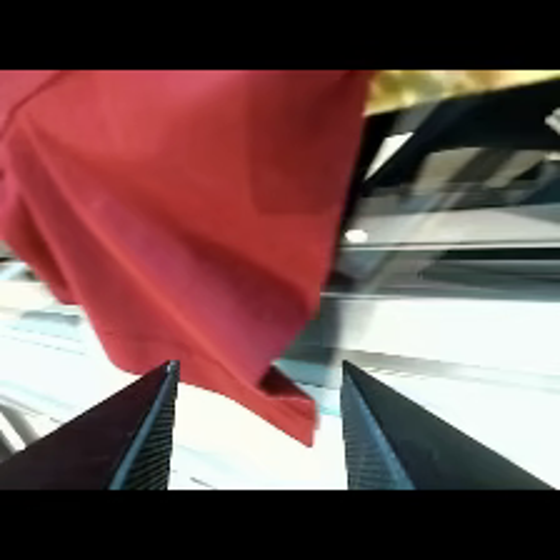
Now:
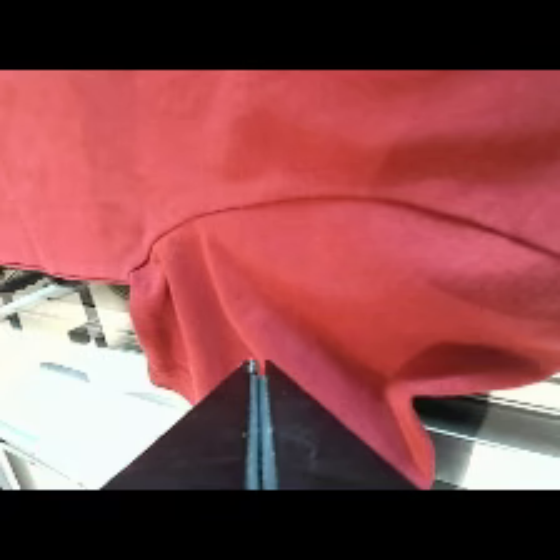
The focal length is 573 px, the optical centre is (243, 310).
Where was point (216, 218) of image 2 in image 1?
[30, 103]
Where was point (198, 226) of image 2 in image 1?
[21, 117]
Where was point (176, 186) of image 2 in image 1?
out of view
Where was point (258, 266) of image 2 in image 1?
[79, 144]
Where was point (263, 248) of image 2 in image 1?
[74, 122]
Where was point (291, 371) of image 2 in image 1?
[140, 250]
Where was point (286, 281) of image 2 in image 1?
[102, 152]
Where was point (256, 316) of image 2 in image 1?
[98, 201]
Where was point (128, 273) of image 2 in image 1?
out of view
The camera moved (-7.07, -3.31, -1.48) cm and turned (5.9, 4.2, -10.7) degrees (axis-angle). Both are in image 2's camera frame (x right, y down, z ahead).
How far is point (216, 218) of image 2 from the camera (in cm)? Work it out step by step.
Same point in image 1: (30, 103)
Lens distortion: small
Corrected for the turn = (30, 103) rotated by (-5.9, -4.2, 10.7) degrees = (26, 124)
Shift in x = 26 - 216 = -190 px
Pixels from centre = 26 - 243 = -217 px
Depth = (focal length · move right - pixels from centre · move ahead) / shift = (573 · (-7.07) - (-217) · (-1.48)) / (-190) = (-4051.11 - 321.16) / (-190) = -4372.27 / (-190) = 23.0 cm
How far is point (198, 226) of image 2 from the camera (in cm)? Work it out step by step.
Same point in image 1: (21, 117)
Lens distortion: small
Corrected for the turn = (21, 117) rotated by (-5.9, -4.2, 10.7) degrees = (14, 135)
Shift in x = 14 - 198 = -184 px
Pixels from centre = 14 - 243 = -229 px
Depth = (focal length · move right - pixels from centre · move ahead) / shift = (573 · (-7.07) - (-229) · (-1.48)) / (-184) = (-4051.11 - 338.92) / (-184) = -4390.03 / (-184) = 23.9 cm
